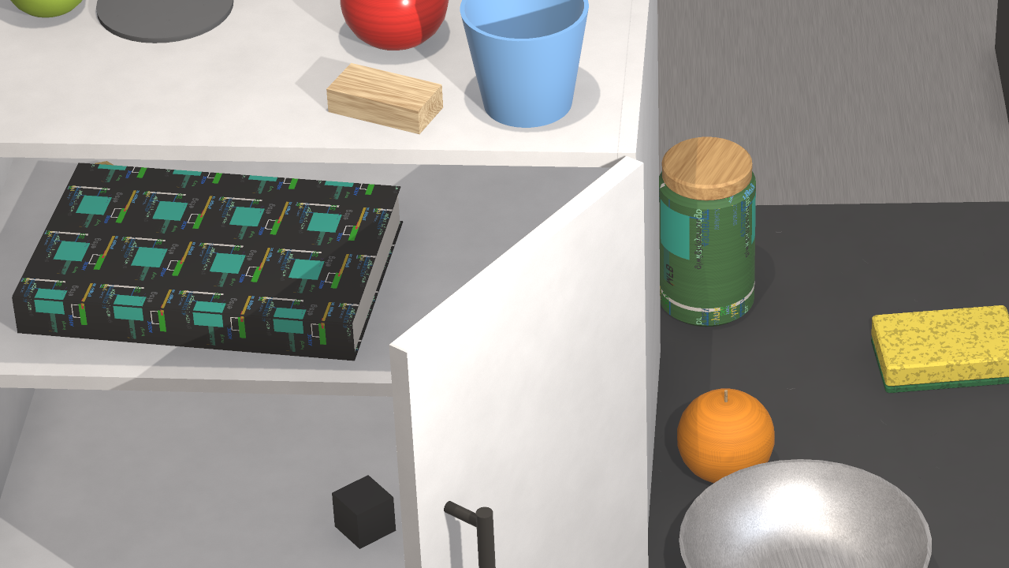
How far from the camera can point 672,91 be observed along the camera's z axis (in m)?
4.30

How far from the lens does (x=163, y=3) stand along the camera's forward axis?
2.25 metres

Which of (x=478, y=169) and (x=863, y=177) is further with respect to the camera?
(x=863, y=177)

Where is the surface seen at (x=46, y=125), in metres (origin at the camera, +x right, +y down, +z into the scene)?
(-0.306, -0.106, 2.141)

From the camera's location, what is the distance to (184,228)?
2.32m

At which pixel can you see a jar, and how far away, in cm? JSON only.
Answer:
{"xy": [707, 231], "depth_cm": 253.9}

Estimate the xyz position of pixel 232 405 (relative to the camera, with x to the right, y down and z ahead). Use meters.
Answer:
(-0.215, 0.095, 2.525)

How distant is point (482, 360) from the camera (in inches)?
78.89

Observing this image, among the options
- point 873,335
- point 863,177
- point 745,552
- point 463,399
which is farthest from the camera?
point 863,177

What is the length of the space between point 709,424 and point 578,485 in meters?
0.27

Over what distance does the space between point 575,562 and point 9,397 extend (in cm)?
51.6

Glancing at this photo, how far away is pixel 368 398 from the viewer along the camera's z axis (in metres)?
2.52

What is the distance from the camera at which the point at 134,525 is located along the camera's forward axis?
241.3 cm

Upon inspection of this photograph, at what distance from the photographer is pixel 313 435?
2.49 m

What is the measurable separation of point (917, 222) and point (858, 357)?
0.638 ft

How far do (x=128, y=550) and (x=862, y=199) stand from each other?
187.6cm

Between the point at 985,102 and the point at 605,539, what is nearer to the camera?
the point at 605,539

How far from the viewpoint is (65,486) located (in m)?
2.45
